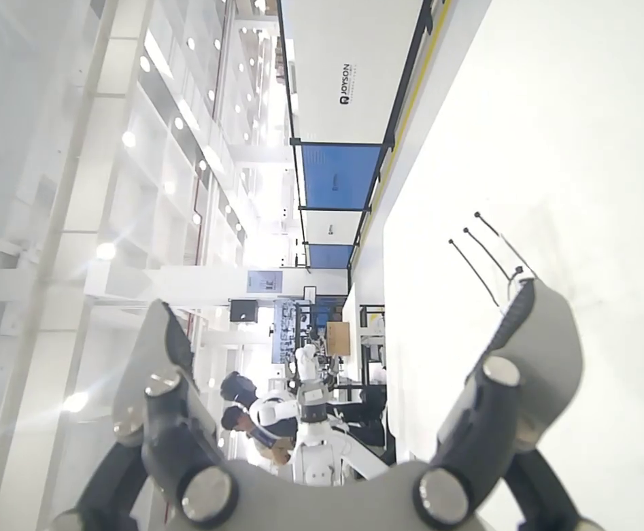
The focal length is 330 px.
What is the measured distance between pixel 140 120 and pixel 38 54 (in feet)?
5.17

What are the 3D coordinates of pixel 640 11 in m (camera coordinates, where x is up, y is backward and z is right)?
(0.159, -0.193, 0.201)

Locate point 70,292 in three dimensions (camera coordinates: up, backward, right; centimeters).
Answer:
(-45.7, -516.6, -409.0)

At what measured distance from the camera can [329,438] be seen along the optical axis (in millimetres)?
653

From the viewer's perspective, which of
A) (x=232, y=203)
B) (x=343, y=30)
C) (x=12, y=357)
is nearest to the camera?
(x=343, y=30)

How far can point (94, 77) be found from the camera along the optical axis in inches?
240.27

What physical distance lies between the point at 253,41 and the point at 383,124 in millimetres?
6440

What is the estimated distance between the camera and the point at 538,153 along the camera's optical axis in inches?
11.00

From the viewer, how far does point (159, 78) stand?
22.587 feet

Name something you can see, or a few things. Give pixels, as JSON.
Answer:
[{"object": "ties", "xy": [491, 254]}]

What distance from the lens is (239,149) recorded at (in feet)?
24.55

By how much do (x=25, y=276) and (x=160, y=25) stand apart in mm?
5452

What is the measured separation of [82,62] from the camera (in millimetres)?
6104

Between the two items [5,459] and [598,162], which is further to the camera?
[5,459]

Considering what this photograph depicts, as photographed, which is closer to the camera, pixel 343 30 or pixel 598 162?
pixel 598 162

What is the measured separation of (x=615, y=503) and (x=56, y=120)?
789.3cm

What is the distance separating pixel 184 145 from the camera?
7.50 metres

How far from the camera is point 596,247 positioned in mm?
213
